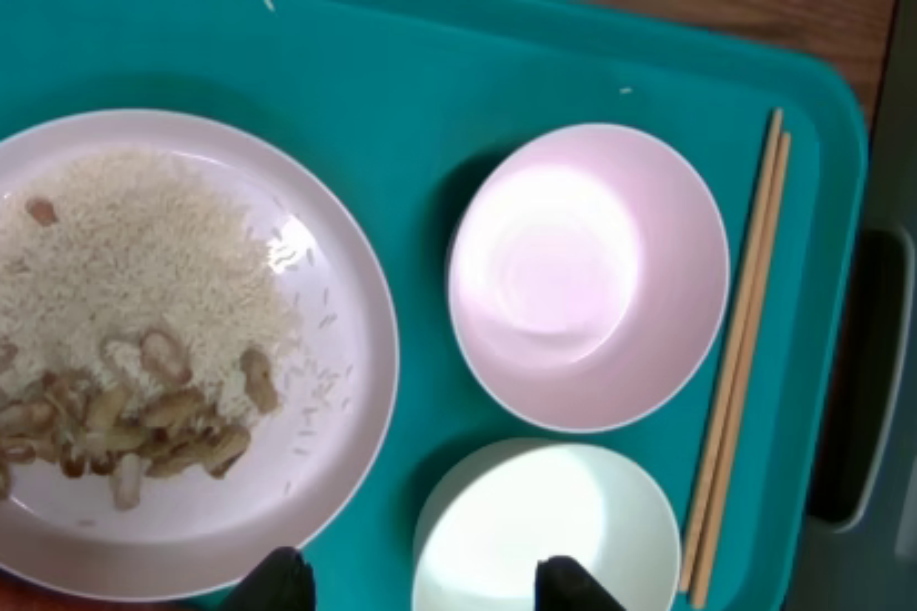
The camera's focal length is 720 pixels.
**Question:** Moving sideways at a steady speed, the white bowl located at x=169, y=549 would exit the picture quickest by heading which way, right or left?
A. right
B. left
**Answer:** B

**Question:** Suppose the white bowl located at x=169, y=549 gets flicked horizontally so it crosses the whole picture before leaving. Does it go right or left?
A. left
B. right
**Answer:** B

